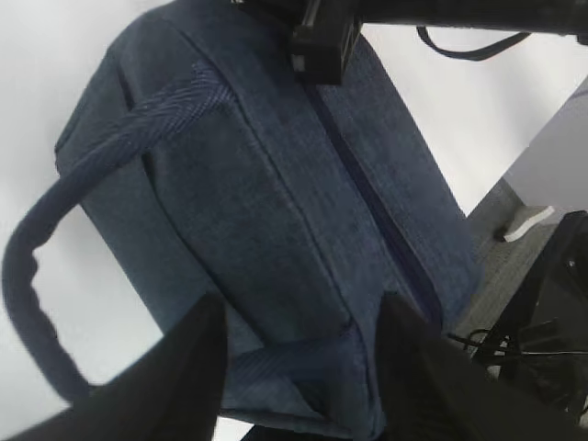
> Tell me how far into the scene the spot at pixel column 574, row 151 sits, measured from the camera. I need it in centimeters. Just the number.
123.9
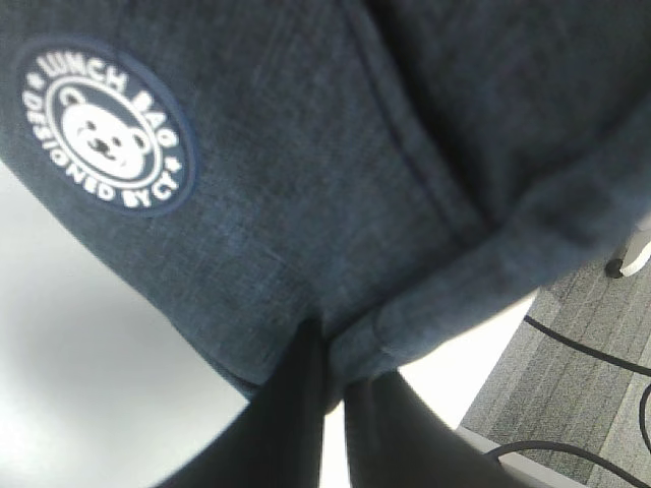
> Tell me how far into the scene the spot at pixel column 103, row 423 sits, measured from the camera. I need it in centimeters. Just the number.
15.0
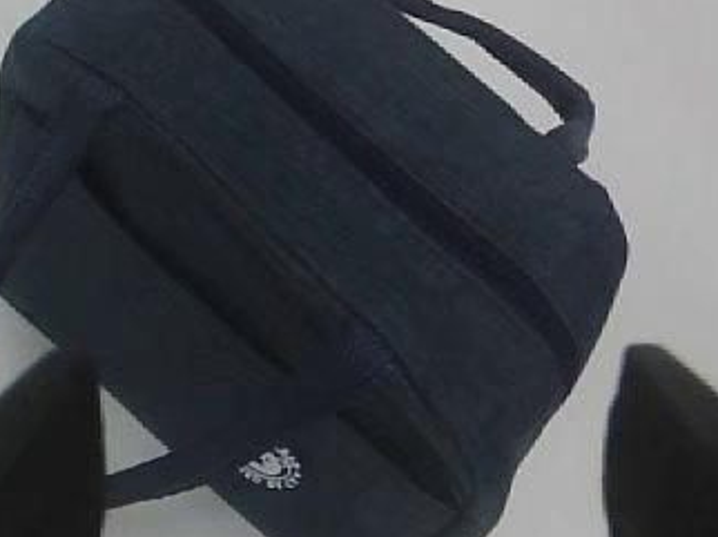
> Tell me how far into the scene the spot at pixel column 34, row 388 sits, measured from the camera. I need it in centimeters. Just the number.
10.8
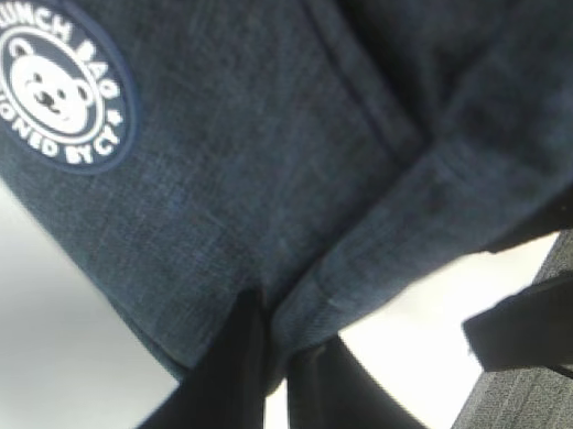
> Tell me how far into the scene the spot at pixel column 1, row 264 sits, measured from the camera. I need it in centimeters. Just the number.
16.9
